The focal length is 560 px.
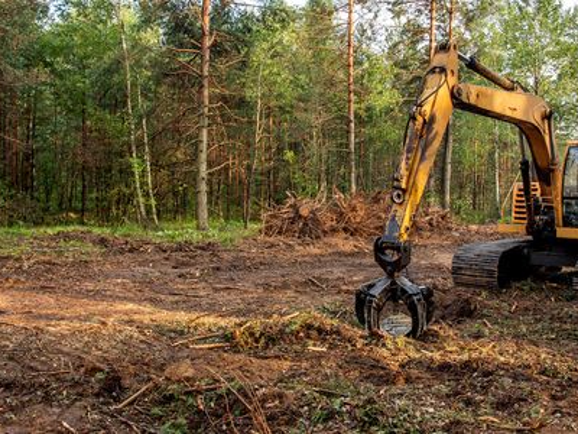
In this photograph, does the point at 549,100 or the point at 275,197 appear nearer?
the point at 549,100

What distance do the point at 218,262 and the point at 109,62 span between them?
1550 cm

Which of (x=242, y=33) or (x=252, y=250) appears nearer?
(x=252, y=250)

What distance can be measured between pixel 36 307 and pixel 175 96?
640 inches

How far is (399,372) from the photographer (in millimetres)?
5067

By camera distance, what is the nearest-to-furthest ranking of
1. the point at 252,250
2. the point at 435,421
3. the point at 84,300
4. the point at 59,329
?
the point at 435,421, the point at 59,329, the point at 84,300, the point at 252,250

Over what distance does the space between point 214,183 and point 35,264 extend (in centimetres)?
2528

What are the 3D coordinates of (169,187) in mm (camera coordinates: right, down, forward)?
(-6914, -1720, 32908)

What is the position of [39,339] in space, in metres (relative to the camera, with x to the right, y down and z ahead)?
(-2.74, 1.34, 6.27)

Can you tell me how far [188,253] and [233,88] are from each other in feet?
37.5

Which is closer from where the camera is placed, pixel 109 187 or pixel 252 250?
pixel 252 250

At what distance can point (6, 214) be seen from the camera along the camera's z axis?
2841cm

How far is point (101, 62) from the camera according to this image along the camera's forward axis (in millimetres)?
26306

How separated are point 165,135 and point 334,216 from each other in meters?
13.5

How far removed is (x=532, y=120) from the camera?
8.58 metres

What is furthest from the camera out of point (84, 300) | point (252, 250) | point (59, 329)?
point (252, 250)

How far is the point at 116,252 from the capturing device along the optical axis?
47.8 ft

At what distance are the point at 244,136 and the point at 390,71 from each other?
1052cm

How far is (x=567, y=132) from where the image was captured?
3717 centimetres

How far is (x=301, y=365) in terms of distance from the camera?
536 centimetres

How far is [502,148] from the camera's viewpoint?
42.8m

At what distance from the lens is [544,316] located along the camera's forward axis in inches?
304

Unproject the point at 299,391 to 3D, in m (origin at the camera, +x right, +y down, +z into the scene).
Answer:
(0.09, 1.42, 4.57)
